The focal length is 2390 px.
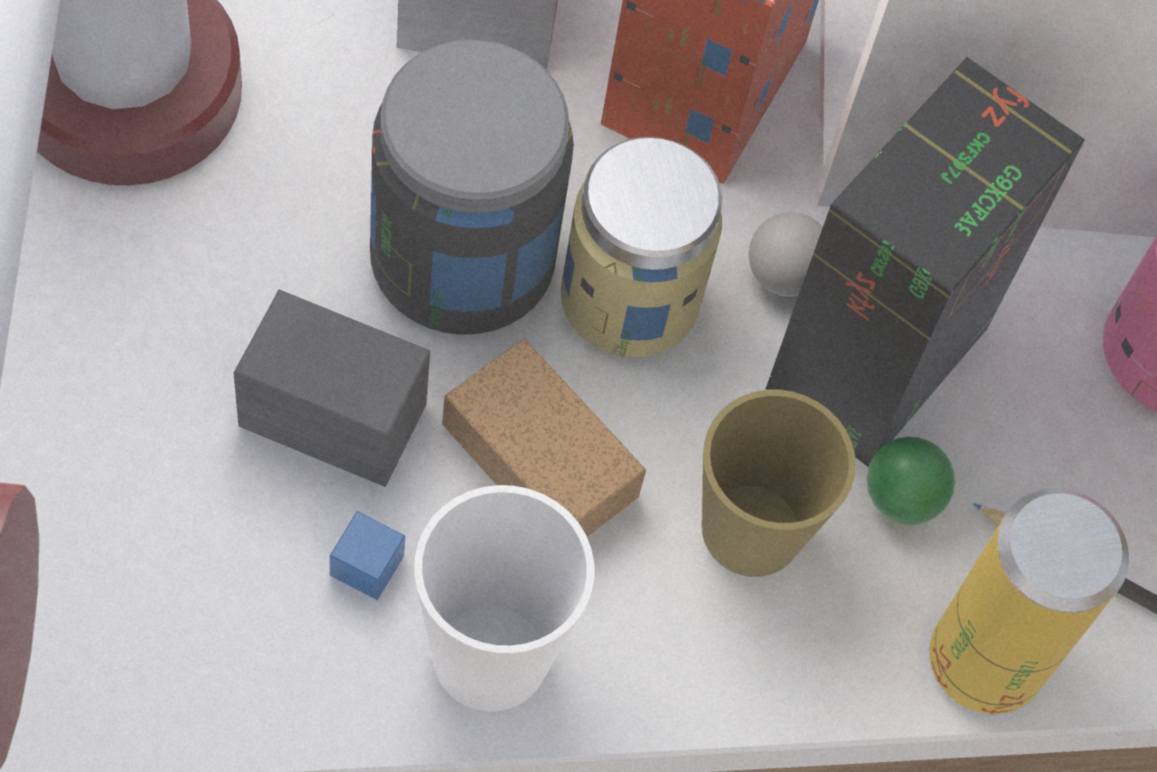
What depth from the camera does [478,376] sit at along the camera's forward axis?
107.3 centimetres

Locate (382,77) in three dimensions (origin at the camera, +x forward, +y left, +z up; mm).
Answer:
(1177, 96, 152)

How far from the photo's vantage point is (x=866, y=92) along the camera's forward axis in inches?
42.38

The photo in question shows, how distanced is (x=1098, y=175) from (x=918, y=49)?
136mm

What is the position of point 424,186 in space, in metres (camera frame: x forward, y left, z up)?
(1.010, 0.065, 0.084)

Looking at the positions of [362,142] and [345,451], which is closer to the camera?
[345,451]

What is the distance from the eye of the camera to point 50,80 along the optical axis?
1.118m

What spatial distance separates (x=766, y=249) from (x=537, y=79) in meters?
0.148

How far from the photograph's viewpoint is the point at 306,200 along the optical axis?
114.2cm

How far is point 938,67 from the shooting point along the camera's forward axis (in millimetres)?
1056

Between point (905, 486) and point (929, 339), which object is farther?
point (905, 486)

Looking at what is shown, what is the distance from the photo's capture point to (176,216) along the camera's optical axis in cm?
113.2

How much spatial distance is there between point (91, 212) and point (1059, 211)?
46.3cm

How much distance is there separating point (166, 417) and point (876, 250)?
336mm

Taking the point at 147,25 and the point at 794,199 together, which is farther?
the point at 794,199

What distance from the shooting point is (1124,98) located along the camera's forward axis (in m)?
1.069

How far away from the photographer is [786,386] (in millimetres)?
1101
